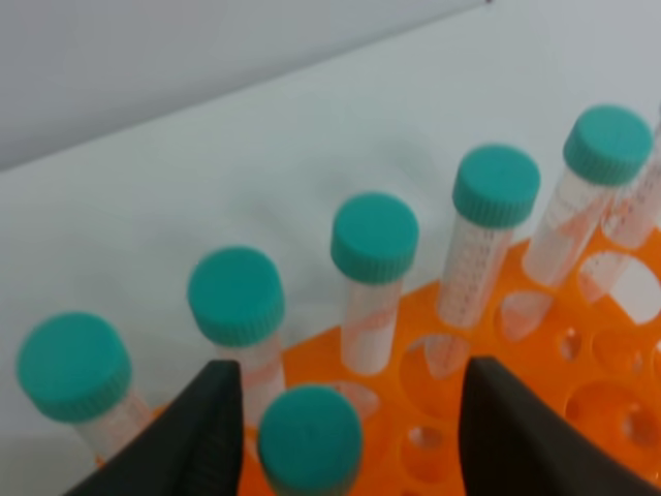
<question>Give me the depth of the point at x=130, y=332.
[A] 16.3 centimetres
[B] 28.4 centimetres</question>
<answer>[B] 28.4 centimetres</answer>
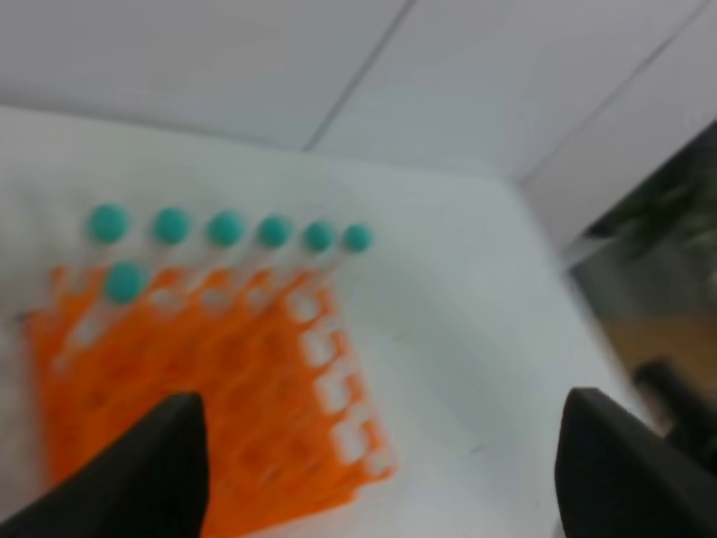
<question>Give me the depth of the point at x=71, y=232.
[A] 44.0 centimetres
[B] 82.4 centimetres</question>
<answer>[A] 44.0 centimetres</answer>
